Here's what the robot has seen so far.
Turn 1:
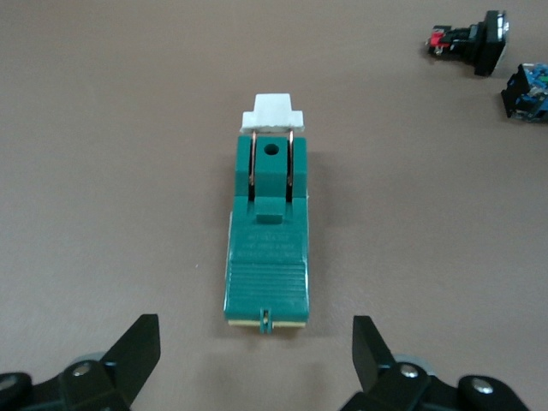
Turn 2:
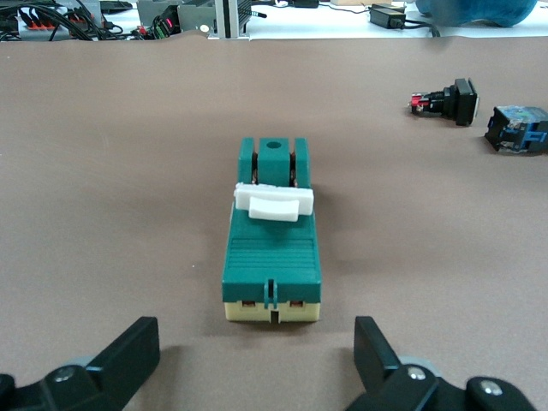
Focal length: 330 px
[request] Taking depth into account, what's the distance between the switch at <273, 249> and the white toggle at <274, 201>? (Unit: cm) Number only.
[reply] 2.6
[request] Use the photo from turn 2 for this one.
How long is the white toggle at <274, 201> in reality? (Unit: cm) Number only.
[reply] 4.0
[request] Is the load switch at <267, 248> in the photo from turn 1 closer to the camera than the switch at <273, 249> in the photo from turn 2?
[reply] No.
